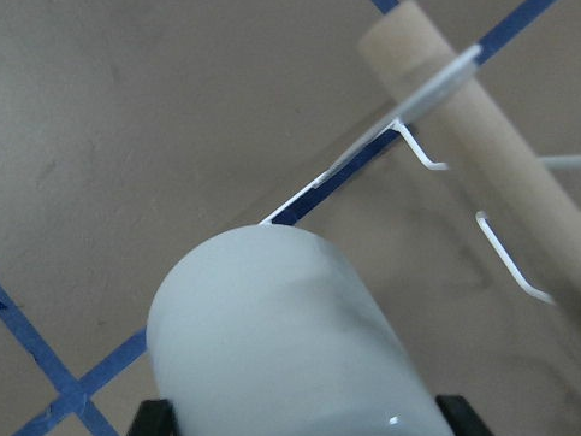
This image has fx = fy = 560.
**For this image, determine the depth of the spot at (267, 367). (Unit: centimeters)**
12.1 centimeters

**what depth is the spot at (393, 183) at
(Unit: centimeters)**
27.2 centimeters

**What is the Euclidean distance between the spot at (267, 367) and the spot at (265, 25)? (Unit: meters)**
0.200 meters

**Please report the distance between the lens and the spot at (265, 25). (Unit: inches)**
10.8 inches

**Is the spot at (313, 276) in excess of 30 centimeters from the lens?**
no

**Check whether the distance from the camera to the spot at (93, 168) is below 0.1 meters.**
no

